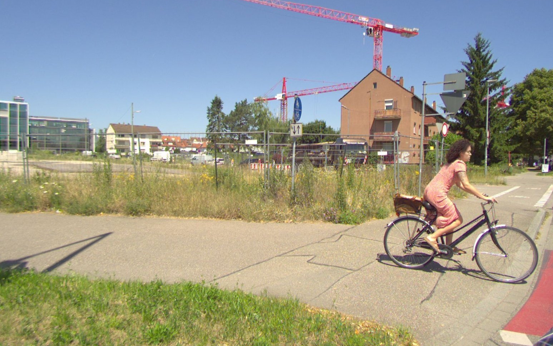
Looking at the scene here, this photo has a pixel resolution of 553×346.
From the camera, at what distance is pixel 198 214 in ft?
26.4

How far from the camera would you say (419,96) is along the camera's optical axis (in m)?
47.1

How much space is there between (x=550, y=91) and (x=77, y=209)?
74723 millimetres

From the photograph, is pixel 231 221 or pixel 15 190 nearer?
pixel 231 221

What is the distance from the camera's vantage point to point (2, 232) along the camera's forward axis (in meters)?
6.44

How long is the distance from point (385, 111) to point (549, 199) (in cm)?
3197

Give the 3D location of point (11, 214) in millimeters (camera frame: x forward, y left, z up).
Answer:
(8025, 6127, -935)

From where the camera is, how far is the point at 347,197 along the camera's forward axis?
8.21 meters

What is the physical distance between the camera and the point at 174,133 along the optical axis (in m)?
9.01

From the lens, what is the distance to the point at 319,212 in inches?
316

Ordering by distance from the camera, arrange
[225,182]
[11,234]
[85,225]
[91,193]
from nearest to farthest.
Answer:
[11,234]
[85,225]
[91,193]
[225,182]

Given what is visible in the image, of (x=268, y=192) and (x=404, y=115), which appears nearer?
(x=268, y=192)

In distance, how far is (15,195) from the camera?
8598mm

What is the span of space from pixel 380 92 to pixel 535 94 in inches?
1353

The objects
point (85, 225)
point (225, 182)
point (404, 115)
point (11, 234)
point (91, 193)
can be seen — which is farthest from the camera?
point (404, 115)

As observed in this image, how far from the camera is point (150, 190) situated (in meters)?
8.33

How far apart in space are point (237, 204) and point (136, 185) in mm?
2730

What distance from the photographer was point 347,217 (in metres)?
7.70

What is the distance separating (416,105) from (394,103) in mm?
2763

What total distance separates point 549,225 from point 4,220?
40.7 feet

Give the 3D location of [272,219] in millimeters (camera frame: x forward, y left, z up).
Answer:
(7778, 86, -974)

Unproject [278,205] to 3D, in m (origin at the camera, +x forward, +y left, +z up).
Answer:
(8.00, -0.03, -0.69)
